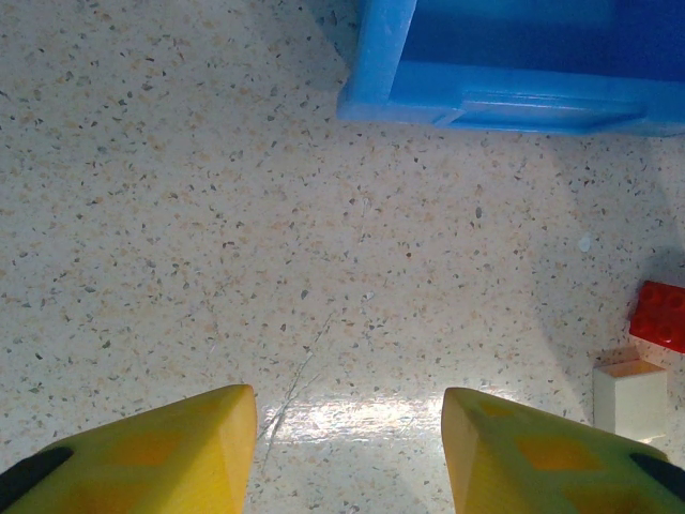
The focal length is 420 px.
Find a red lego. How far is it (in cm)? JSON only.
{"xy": [657, 321], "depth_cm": 21.4}
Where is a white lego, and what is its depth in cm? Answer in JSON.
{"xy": [628, 388], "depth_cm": 21.7}
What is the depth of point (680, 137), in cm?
22.0
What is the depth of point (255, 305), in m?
0.20
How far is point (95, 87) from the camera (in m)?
0.17
